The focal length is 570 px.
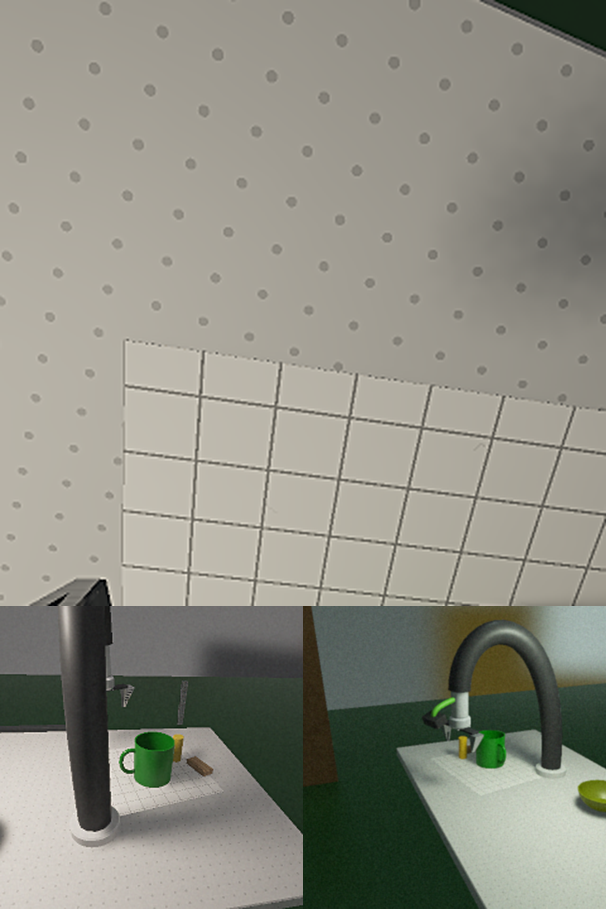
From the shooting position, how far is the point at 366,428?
0.719ft

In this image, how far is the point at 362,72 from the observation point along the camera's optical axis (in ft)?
0.603

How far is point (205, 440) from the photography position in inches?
8.97

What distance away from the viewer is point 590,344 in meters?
0.199

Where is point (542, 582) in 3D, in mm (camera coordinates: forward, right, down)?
(232, 106, 124)

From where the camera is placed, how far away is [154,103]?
194 millimetres

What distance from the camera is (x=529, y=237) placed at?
7.54 inches

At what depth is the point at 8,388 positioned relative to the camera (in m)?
0.230

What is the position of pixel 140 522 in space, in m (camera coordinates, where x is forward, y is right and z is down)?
(0.242, -0.066, 0.092)

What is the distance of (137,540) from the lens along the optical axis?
245mm

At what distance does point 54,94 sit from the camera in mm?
197
